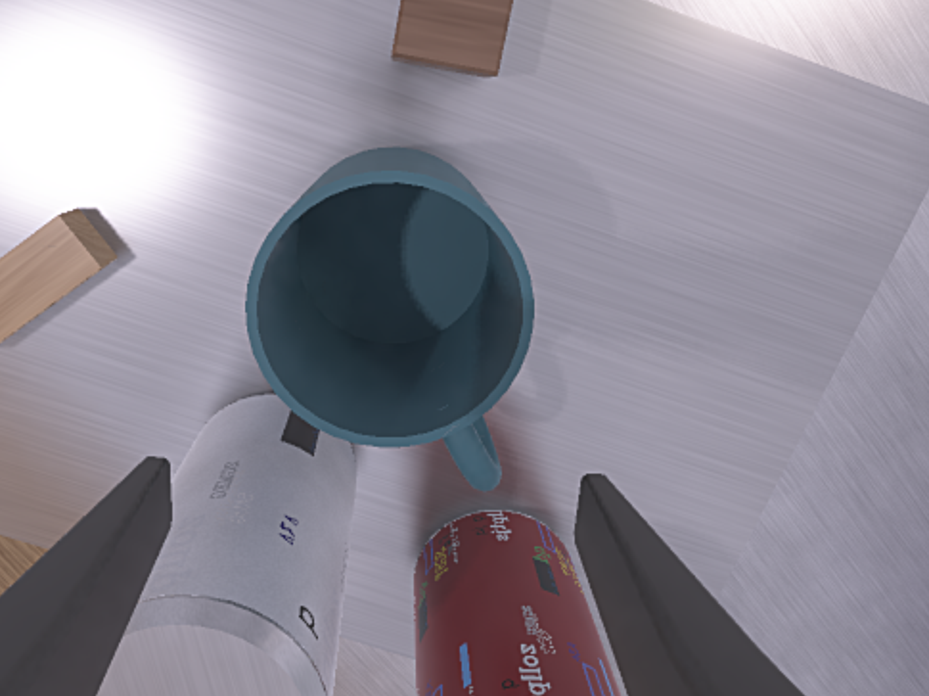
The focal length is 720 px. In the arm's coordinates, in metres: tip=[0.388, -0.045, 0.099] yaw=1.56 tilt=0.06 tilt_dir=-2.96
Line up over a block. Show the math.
Block: pixel (454, 10)
Going straight down, the gripper lands at: (388, 283)
Offset right in the picture ~ 0.017 m
Offset up in the picture ~ 0.094 m
Picture right, in the arm's axes = (cos(yaw), sin(yaw)) = (cos(1.56), sin(1.56)) = (0.011, 1.000)
Picture up, in the arm's axes = (-sin(yaw), cos(yaw)) = (-1.000, 0.011)
Move = offset right * picture right + offset up * picture up = 0.017 * (0.011, 1.000) + 0.094 * (-1.000, 0.011) = (-0.094, 0.018) m
New position = tip + move = (0.388, -0.045) + (-0.094, 0.018) = (0.294, -0.027) m
Distance to move = sqrt((-0.094)**2 + 0.018**2) = 0.096 m
Already lined up (within 0.02 m)? 0.096 >= 0.02, so no
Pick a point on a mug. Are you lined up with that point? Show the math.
Mug: pixel (393, 307)
Going straight down, the gripper lands at: (388, 283)
Offset right in the picture ~ 0.002 m
Offset up in the picture ~ -0.009 m
Picture right, in the arm's axes = (cos(yaw), sin(yaw)) = (cos(1.56), sin(1.56)) = (0.011, 1.000)
Picture up, in the arm's axes = (-sin(yaw), cos(yaw)) = (-1.000, 0.011)
Move = offset right * picture right + offset up * picture up = 0.002 * (0.011, 1.000) + (-0.009) * (-1.000, 0.011) = (0.009, 0.002) m
New position = tip + move = (0.388, -0.045) + (0.009, 0.002) = (0.397, -0.043) m
Distance to move = sqrt(0.009**2 + 0.002**2) = 0.009 m
Lined up (within 0.02 m)? 0.009 < 0.02, so yes
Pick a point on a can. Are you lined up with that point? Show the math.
Can: pixel (244, 576)
Going straight down, the gripper lands at: (388, 283)
Offset right in the picture ~ -0.032 m
Offset up in the picture ~ -0.047 m
Picture right, in the arm's axes = (cos(yaw), sin(yaw)) = (cos(1.56), sin(1.56)) = (0.011, 1.000)
Picture up, in the arm's axes = (-sin(yaw), cos(yaw)) = (-1.000, 0.011)
Move = offset right * picture right + offset up * picture up = -0.032 * (0.011, 1.000) + (-0.047) * (-1.000, 0.011) = (0.047, -0.033) m
New position = tip + move = (0.388, -0.045) + (0.047, -0.033) = (0.435, -0.078) m
Distance to move = sqrt(0.047**2 + (-0.033)**2) = 0.057 m
Lined up (within 0.02 m)? 0.057 >= 0.02, so no
